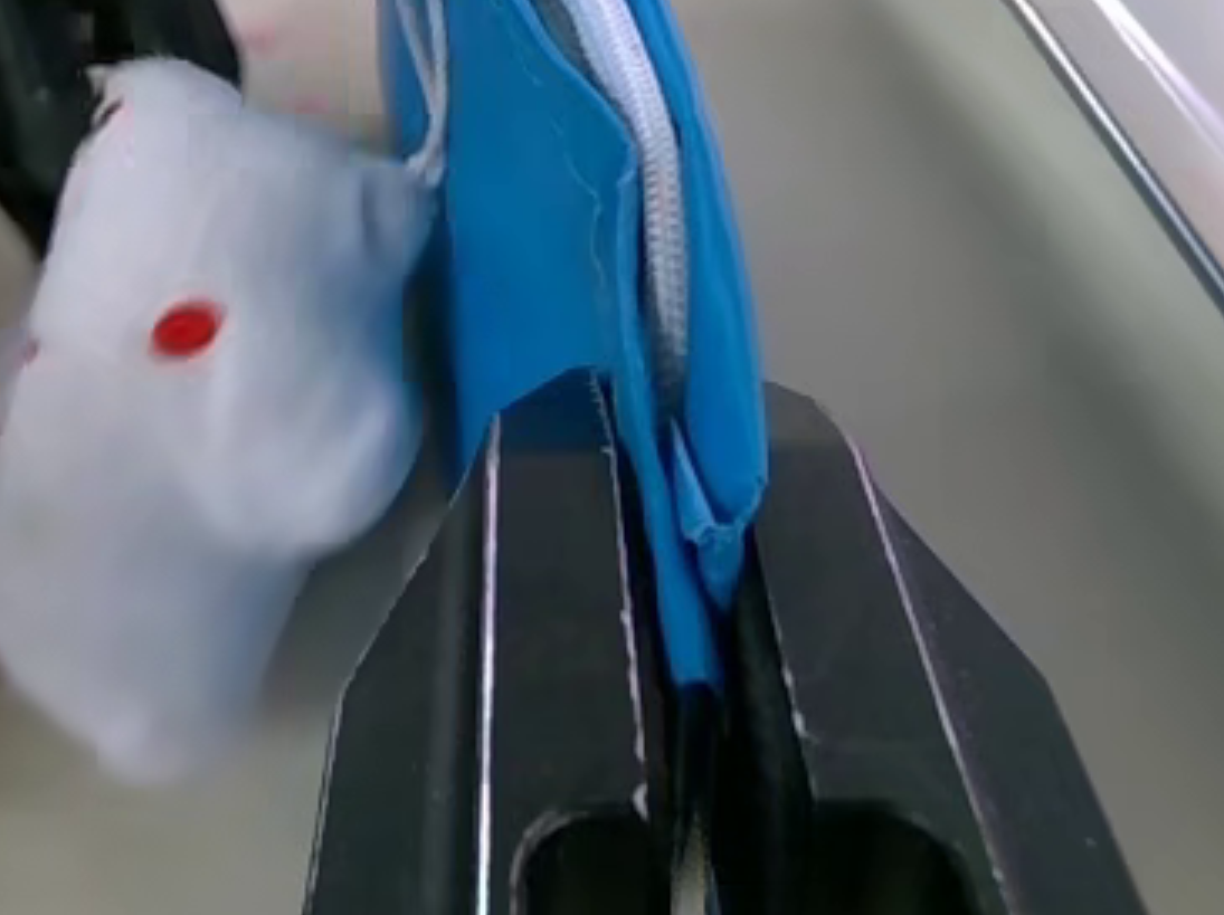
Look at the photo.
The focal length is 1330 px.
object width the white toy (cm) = 4.7
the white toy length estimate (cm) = 7.3
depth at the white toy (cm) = 14.1
